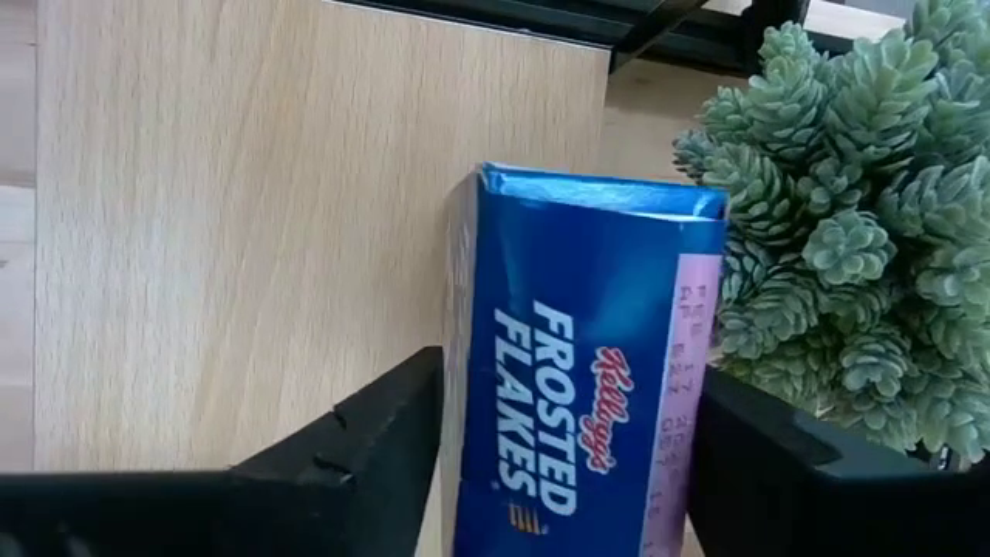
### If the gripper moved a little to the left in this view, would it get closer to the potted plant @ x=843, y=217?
no

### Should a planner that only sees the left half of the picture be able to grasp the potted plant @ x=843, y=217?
no

